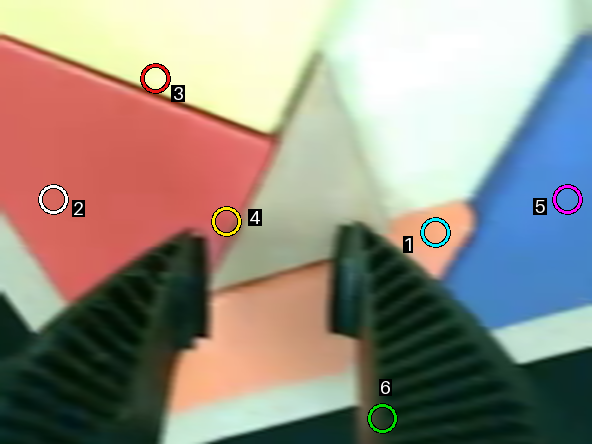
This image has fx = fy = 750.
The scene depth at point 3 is 12.2 cm.
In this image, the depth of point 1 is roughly 14.0 cm.
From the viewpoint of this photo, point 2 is 13.5 cm away.
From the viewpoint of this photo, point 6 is 9.3 cm away.
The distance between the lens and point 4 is 13.8 cm.
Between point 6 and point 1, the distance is 5.4 cm.
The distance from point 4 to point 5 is 6.1 cm.
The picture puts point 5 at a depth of 13.6 cm.
